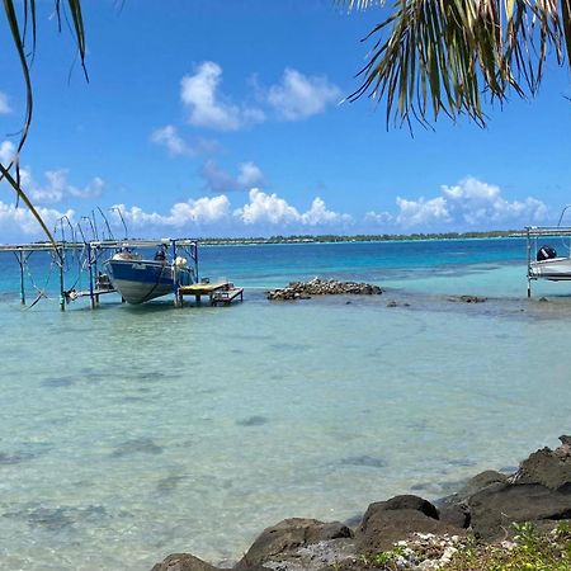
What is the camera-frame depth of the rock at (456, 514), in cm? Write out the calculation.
Edges: (439, 516), (470, 516)
True size across the line of sight ≈ 23.3 cm
Apparent size = 470 - 439 = 31 px
Focal length ≈ 700 px
Distance = focal length * true size / apparent size = 700 * 23.3 / 31 = 526.1 cm
